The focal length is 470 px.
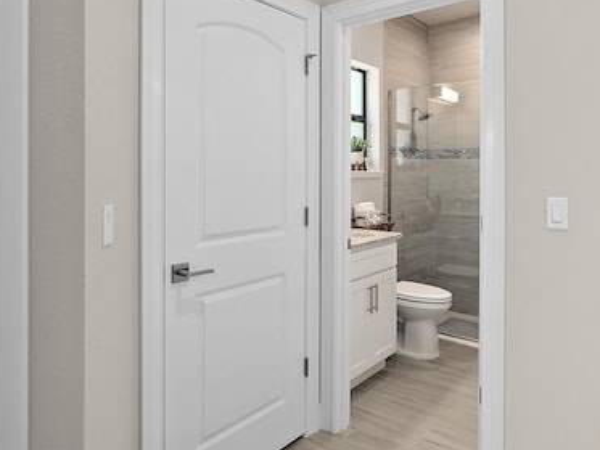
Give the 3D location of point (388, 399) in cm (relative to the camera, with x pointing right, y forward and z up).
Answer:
(51, 273, -98)

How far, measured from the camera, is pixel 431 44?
422 centimetres

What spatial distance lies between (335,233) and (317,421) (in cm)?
93

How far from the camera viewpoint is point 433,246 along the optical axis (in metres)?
4.25

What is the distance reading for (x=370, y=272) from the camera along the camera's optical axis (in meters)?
2.77

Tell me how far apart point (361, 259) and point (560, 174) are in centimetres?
127

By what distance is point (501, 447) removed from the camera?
182cm

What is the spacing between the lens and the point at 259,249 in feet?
6.72

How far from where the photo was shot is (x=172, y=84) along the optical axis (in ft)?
5.46

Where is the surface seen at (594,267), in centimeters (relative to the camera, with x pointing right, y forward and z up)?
(102, 156, -15)

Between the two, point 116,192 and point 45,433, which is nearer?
point 45,433

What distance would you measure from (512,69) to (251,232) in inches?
48.1

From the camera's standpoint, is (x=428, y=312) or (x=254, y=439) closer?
(x=254, y=439)

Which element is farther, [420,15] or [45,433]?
[420,15]

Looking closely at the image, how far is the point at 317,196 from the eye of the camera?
2.29 m

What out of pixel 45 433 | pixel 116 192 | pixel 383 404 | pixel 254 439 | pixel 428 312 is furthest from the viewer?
pixel 428 312

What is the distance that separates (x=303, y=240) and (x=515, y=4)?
4.42 feet

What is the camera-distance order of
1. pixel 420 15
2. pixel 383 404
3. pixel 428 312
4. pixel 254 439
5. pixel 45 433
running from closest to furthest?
pixel 45 433 < pixel 254 439 < pixel 383 404 < pixel 428 312 < pixel 420 15

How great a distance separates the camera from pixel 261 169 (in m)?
2.01

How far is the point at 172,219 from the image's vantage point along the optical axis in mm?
1715

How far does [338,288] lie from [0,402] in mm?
1714

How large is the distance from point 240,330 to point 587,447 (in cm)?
134

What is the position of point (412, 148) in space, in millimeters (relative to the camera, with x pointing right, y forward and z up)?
(1007, 4045, 684)
